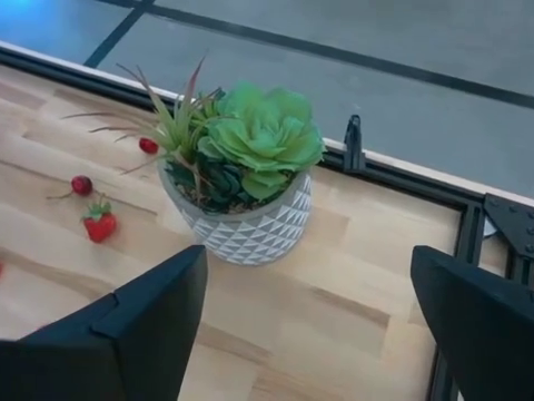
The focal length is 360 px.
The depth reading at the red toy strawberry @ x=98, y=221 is 0.389 m.
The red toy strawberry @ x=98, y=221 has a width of 0.030 m.
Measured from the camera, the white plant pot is 0.309 m away.
